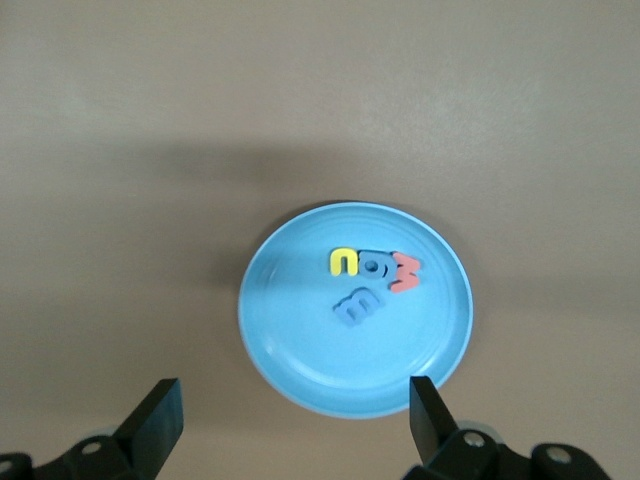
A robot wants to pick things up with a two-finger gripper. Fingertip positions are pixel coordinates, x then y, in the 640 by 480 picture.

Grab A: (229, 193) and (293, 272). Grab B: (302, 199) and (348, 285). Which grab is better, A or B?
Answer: B

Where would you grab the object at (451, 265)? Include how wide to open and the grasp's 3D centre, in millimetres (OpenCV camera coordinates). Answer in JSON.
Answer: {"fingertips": [[282, 211], [345, 288]], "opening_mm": 87, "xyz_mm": [-6, 8, 336]}

